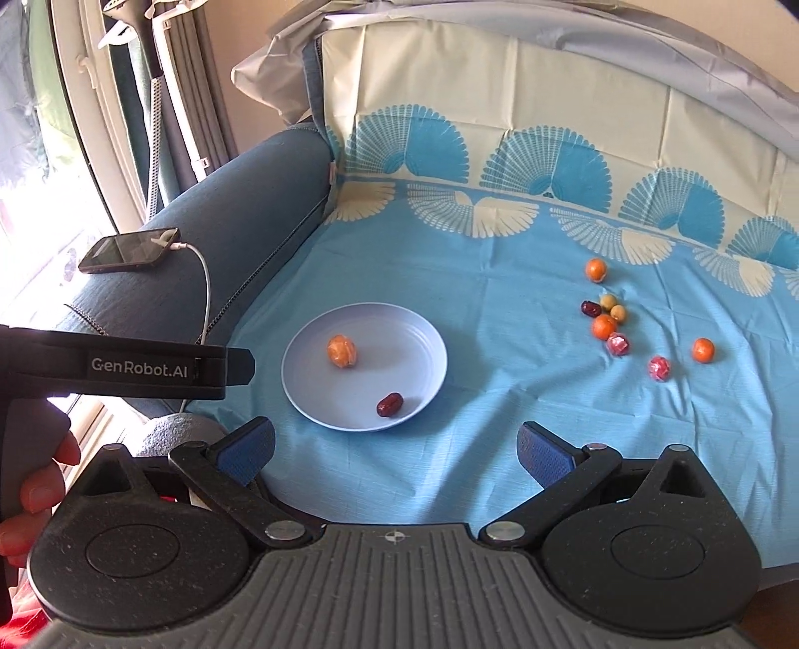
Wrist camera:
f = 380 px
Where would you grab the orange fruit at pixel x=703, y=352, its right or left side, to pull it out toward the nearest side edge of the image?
right

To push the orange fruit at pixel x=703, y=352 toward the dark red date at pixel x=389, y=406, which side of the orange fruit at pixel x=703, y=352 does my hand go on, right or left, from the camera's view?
right

